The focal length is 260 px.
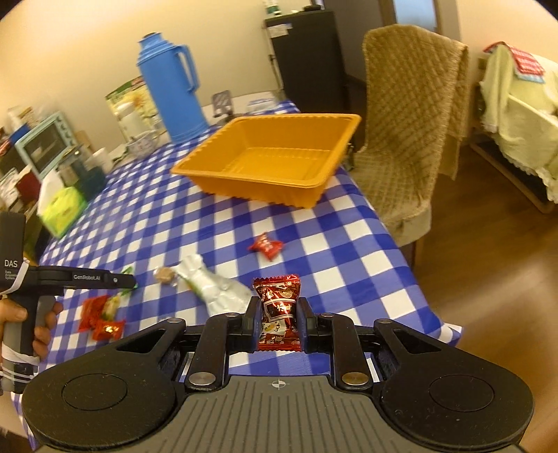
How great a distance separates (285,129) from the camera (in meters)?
0.473

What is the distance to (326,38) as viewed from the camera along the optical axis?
83.7 cm

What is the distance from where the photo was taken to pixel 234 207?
40.3 cm

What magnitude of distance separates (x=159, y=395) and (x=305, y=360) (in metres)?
0.195

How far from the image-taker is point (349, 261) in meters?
0.285

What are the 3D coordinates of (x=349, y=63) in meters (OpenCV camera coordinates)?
(0.997, -2.510, 2.953)

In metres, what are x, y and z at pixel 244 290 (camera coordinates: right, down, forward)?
(-0.036, 0.052, 0.273)

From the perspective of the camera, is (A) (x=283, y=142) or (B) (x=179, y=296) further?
(A) (x=283, y=142)

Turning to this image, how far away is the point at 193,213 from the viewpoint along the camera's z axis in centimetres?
42.5

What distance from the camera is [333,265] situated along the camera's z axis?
11.26 inches

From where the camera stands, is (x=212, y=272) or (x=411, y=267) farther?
(x=411, y=267)

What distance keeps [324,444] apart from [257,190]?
1.161 ft

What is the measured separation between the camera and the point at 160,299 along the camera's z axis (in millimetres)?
312

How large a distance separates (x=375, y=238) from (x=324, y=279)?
8.2 centimetres

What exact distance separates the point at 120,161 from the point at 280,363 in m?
0.914

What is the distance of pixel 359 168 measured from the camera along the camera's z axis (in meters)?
0.953

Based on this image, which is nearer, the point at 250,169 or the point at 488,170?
the point at 250,169

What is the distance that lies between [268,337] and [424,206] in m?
0.798

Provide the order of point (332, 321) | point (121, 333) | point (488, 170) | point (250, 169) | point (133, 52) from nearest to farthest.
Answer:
point (332, 321), point (121, 333), point (250, 169), point (133, 52), point (488, 170)

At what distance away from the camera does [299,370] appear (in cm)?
21.6

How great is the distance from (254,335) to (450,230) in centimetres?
138.1

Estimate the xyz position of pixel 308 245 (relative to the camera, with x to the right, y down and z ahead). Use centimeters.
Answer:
(3.6, 0.6, 31.4)

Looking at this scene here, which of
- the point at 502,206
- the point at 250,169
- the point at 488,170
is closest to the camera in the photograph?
the point at 250,169
